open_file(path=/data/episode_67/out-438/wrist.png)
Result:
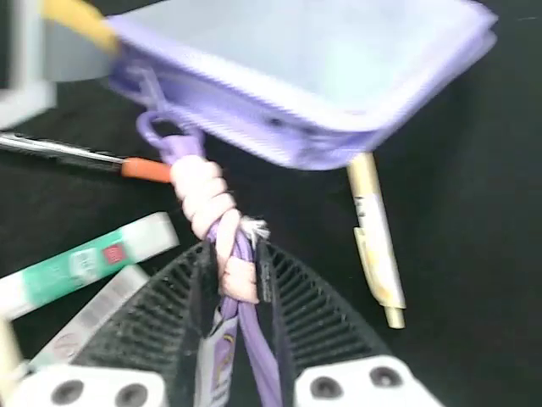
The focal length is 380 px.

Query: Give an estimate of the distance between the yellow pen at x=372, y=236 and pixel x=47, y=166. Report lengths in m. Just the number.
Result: 0.187
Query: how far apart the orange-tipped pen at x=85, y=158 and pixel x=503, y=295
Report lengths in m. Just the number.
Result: 0.257
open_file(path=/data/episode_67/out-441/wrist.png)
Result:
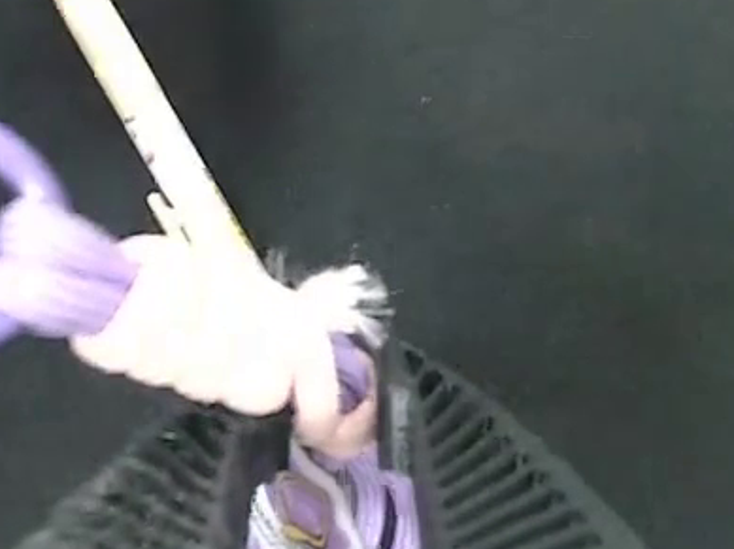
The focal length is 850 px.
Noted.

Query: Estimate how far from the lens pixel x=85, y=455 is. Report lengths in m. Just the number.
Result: 0.191
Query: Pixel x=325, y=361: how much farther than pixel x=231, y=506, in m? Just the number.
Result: 0.023
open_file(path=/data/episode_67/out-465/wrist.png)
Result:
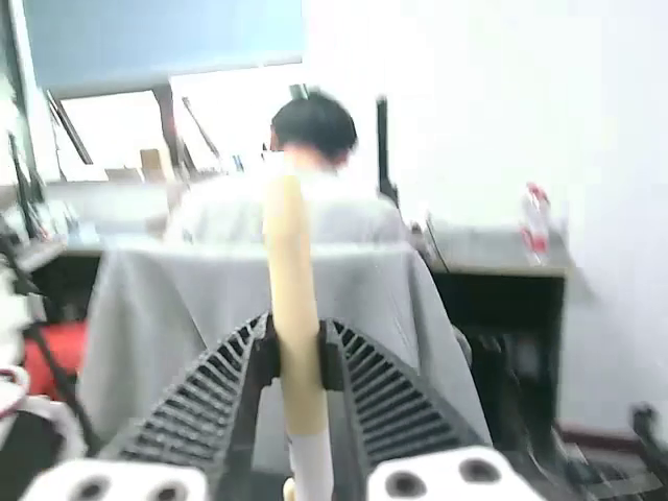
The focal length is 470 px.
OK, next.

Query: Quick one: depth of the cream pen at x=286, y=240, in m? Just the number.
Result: 0.121
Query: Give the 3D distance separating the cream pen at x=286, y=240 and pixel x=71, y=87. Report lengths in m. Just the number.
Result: 3.344
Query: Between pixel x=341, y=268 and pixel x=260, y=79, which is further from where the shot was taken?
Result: pixel x=260, y=79
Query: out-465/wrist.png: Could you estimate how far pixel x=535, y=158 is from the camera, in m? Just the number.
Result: 1.674
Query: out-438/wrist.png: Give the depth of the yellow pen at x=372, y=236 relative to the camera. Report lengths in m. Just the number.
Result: 0.221
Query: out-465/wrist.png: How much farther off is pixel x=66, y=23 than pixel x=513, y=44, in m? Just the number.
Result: 1.179
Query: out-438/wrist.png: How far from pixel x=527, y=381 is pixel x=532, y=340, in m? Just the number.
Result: 0.023
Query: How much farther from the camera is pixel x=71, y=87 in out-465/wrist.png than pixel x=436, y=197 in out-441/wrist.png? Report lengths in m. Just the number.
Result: 2.694
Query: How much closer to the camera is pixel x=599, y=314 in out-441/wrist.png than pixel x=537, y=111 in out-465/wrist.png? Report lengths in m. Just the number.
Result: 1.426
